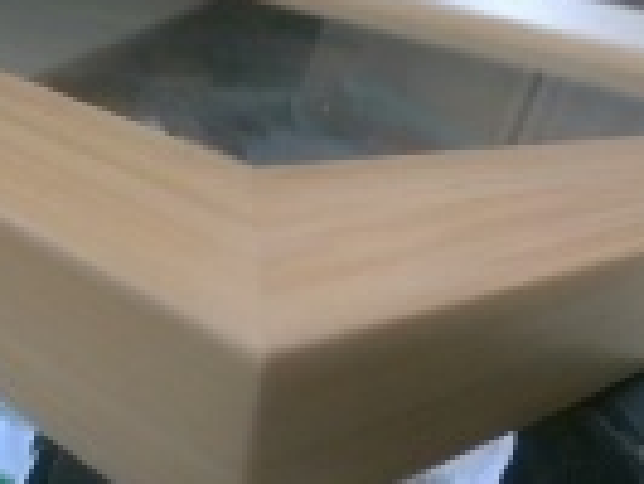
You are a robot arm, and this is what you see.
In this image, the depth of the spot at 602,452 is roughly 7.8 cm.
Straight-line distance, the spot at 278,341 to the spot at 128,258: 1.2 cm.
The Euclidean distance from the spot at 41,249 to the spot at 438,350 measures 2.4 cm.
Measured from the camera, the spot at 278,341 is 5.3 cm away.
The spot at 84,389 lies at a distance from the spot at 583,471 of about 4.0 cm.
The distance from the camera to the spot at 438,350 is 6.3 cm.
